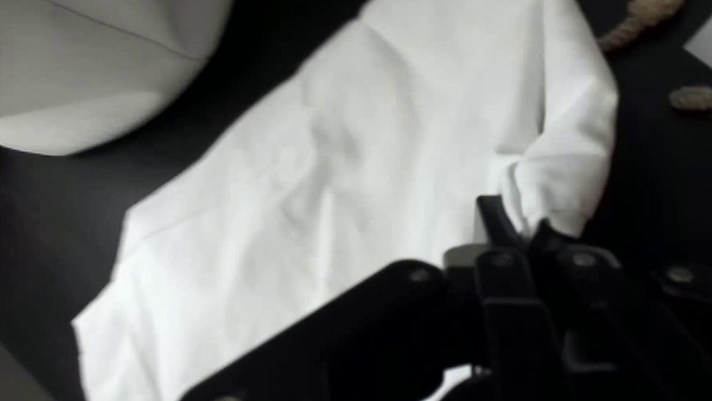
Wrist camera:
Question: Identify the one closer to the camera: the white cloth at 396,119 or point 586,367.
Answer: point 586,367

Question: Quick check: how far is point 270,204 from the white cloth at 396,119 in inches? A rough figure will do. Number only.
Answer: 3

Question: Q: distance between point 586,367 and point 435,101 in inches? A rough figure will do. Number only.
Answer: 7

